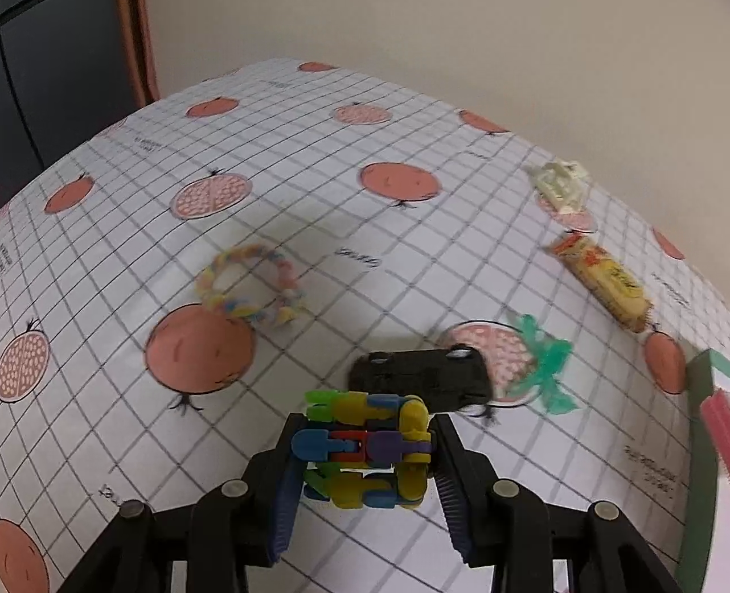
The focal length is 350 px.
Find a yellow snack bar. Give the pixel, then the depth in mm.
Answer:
(604,282), 230 mm

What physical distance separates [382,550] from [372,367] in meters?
0.092

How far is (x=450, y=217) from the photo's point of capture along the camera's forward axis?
0.281m

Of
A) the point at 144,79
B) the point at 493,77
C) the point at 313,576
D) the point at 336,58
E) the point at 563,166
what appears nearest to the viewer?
the point at 313,576

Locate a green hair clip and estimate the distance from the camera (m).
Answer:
[544, 367], 0.195 m

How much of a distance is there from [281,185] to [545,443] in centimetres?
27.8

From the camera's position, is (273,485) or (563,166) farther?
(563,166)

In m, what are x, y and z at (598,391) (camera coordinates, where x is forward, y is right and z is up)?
(0.197, 0.162, -0.061)

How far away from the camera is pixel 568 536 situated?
0.180 feet

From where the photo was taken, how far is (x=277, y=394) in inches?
7.07

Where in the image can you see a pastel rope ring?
[254, 288]

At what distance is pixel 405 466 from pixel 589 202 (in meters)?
0.384

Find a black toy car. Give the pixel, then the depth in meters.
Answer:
(425, 379), 0.166 meters

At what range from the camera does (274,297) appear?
0.216m

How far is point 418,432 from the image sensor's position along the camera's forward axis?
9.2cm

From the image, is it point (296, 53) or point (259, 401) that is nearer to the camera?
point (259, 401)

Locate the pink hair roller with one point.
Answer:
[729,450]

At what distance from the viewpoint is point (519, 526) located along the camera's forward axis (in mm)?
56

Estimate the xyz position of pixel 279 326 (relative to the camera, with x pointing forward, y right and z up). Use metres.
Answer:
(0.205, -0.051, -0.018)

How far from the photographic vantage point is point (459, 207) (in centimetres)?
29.0

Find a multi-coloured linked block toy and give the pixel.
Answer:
(368, 450)

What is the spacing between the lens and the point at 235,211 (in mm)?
263

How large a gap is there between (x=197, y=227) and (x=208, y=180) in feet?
0.222
